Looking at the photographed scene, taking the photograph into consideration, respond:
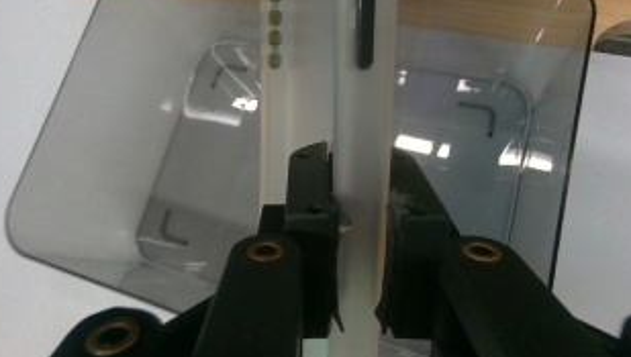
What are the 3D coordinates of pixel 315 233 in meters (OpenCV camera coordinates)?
(0.000, 0.009, 0.078)

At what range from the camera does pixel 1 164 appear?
34.2 centimetres

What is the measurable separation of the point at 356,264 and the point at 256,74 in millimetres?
242

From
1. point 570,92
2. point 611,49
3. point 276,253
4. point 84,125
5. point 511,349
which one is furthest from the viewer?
point 611,49

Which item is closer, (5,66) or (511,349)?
(511,349)

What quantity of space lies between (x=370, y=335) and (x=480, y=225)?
0.592 feet

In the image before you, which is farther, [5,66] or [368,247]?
[5,66]

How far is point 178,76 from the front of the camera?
30.1 centimetres

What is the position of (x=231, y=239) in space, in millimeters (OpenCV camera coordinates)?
(-53, 38, 280)

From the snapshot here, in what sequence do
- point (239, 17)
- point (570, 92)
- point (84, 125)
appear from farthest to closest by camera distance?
1. point (239, 17)
2. point (84, 125)
3. point (570, 92)

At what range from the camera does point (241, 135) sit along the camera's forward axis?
0.296 m

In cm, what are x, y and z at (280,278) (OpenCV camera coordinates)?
(-0.5, 1.5, 6.6)

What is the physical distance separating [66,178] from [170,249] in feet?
0.273

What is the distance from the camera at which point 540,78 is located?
25.8 cm

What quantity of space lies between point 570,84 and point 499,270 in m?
0.132

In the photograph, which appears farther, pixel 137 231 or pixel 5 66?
pixel 5 66

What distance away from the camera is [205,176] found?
29.5 cm

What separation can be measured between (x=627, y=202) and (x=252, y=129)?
21.8 cm

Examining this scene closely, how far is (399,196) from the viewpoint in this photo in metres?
0.084

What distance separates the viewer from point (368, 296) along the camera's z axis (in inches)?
3.32

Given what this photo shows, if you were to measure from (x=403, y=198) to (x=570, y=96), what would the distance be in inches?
4.67

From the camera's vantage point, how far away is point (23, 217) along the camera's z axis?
209 millimetres

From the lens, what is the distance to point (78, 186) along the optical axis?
0.238 metres
